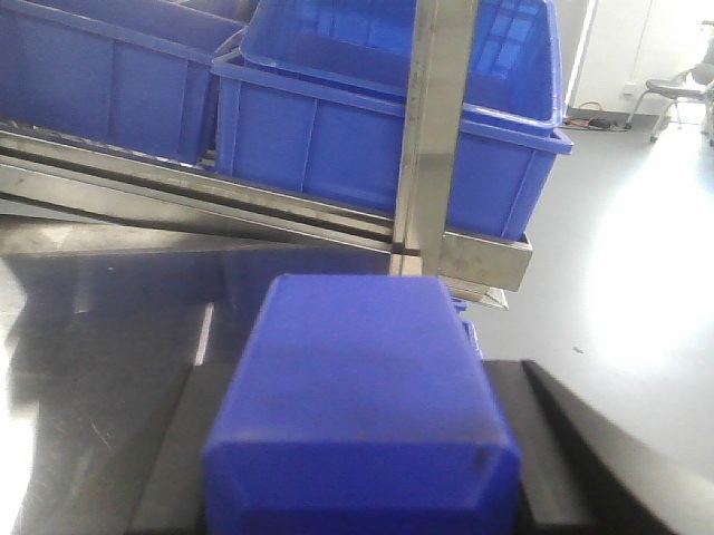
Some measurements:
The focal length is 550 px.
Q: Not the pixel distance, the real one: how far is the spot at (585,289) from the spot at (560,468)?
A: 92.5 inches.
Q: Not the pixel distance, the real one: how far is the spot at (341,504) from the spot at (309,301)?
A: 1.7 inches.
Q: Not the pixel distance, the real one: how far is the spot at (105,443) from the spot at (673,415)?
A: 65.7 inches.
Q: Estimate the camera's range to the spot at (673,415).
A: 63.3 inches.
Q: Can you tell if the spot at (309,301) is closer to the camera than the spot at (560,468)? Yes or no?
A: No.
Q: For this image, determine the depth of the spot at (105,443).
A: 15.5 inches.
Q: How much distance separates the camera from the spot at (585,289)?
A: 88.6 inches.
